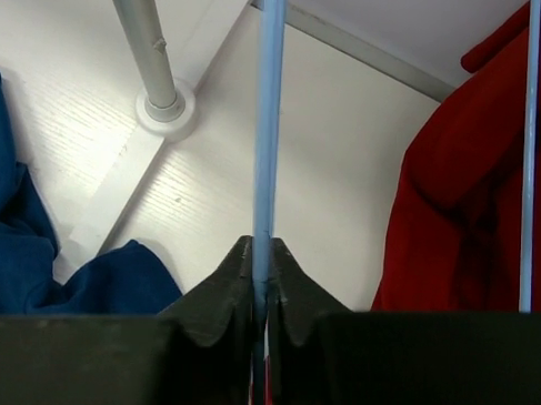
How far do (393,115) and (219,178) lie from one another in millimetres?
188

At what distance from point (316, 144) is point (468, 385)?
1.334 ft

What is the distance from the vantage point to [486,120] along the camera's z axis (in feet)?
1.051

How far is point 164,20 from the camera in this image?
443mm

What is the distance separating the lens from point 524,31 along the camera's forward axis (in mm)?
295

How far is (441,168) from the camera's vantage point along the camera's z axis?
35.8 cm

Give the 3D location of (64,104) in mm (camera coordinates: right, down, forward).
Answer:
(-200, -95, 415)

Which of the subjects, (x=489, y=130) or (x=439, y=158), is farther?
(x=439, y=158)

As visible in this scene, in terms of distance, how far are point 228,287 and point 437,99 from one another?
0.419 metres

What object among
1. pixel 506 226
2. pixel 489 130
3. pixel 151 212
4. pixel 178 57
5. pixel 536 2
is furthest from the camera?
pixel 178 57

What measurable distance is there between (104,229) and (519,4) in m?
0.382

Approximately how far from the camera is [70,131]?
0.410m

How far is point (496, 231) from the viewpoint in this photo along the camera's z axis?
379 millimetres

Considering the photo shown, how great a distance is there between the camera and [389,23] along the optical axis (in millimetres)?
418

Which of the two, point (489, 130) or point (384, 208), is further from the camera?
point (384, 208)

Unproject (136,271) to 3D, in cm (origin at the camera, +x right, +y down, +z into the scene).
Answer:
(-11.5, 5.9, 37.4)

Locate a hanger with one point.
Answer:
(269,87)

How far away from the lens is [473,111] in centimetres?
32.5
